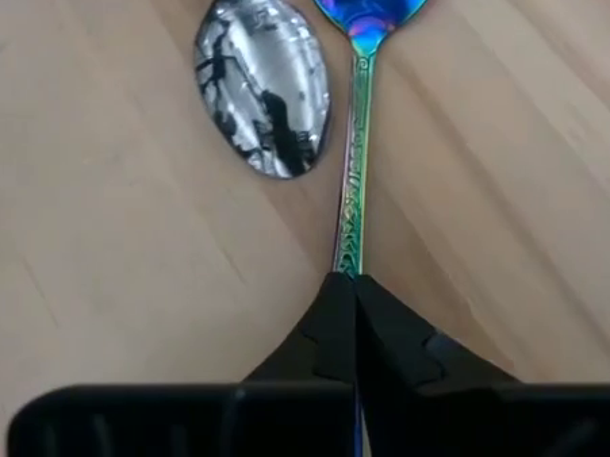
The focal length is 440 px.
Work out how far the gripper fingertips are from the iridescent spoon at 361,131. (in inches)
It measures 1.6 inches.
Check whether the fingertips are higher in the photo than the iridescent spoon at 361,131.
No.
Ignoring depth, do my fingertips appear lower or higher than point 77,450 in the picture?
The fingertips are higher in the picture.
